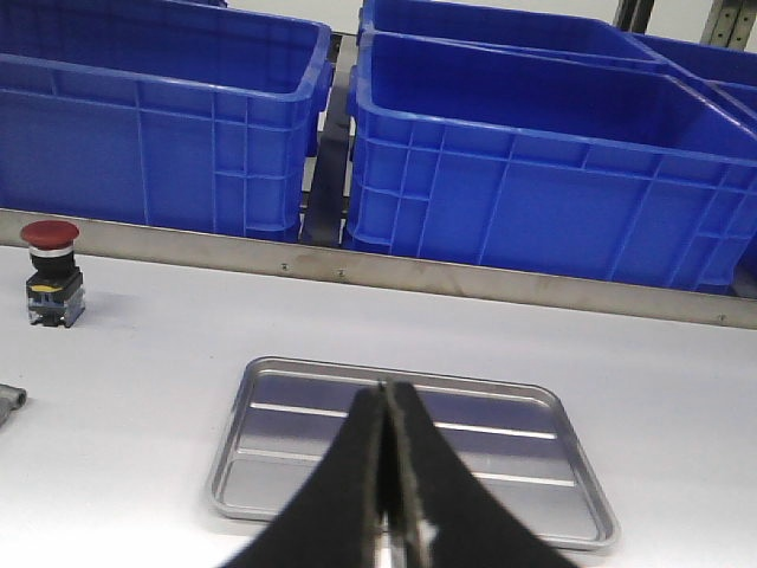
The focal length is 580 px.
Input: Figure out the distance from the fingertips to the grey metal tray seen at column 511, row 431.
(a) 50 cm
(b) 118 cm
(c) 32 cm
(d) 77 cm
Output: c
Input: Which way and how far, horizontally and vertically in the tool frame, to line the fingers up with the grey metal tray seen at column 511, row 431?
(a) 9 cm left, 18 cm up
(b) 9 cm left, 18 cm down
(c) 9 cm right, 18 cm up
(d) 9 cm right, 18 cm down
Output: d
